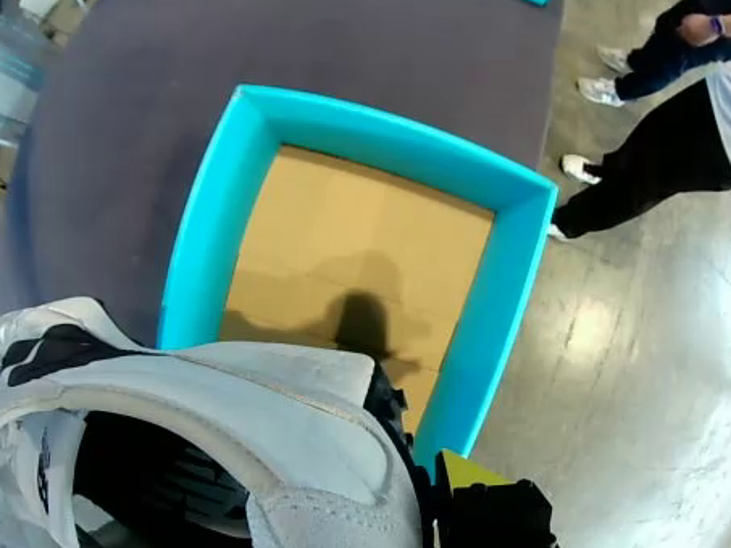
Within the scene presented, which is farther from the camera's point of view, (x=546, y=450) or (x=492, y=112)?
(x=546, y=450)

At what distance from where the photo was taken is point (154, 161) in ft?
1.289

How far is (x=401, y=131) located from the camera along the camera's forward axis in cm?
27.0

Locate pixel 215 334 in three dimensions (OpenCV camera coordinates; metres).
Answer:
(-0.184, 0.067, 0.381)

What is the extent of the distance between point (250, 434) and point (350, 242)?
0.336 metres

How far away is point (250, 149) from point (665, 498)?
113.33 inches

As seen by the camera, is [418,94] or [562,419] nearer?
[418,94]

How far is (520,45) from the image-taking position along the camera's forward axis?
39.6cm

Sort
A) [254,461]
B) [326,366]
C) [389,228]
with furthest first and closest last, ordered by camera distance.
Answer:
[389,228], [326,366], [254,461]

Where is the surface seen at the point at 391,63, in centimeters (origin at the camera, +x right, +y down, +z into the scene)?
(2.4, -28.6, 39.5)

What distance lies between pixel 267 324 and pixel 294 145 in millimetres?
217

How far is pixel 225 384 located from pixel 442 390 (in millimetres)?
327

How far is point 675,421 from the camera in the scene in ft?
4.070

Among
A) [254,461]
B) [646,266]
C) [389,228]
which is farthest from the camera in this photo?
[646,266]

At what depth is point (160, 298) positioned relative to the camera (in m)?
0.396

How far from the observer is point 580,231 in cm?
102.5

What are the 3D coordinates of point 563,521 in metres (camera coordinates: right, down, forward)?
(1.055, 1.321, 1.238)

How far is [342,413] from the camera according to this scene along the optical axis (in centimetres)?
8.6

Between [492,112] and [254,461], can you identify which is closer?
[254,461]

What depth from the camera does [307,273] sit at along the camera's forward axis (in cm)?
39.4

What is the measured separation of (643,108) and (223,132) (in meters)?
1.952

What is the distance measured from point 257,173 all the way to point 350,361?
1.012ft

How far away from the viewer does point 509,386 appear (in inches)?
47.98
